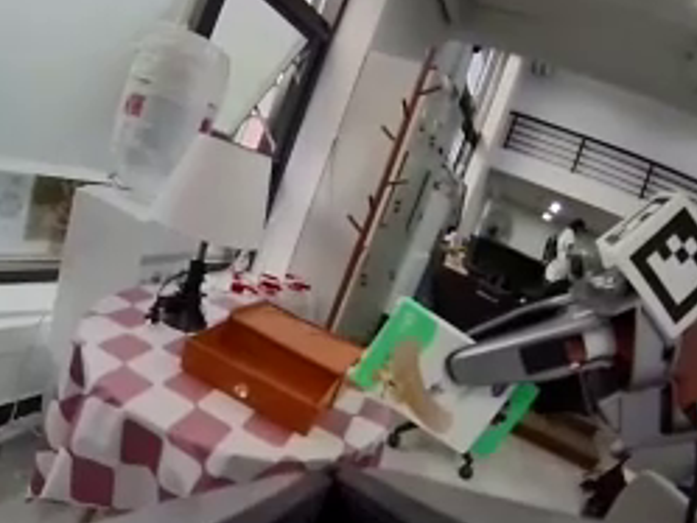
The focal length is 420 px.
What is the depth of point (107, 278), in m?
1.06
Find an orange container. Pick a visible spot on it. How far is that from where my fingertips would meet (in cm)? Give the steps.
Where the fingertips would meet: at (345, 465), depth ≈ 11.0 cm
Orange container: at (264, 356), depth ≈ 74.2 cm
Forward = object depth - fingertip depth = 74.2 - 11.0 = 63.2 cm
Right of the fingertips ≈ -10.1 cm
Down from the fingertips ≈ 9.9 cm
Straight-line distance = sqrt(forward^2 + right^2 + down^2) = sqrt(63.2^2 + (-10.1)^2 + 9.9^2) = 64.8 cm
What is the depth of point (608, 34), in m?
2.53
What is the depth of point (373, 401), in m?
0.79
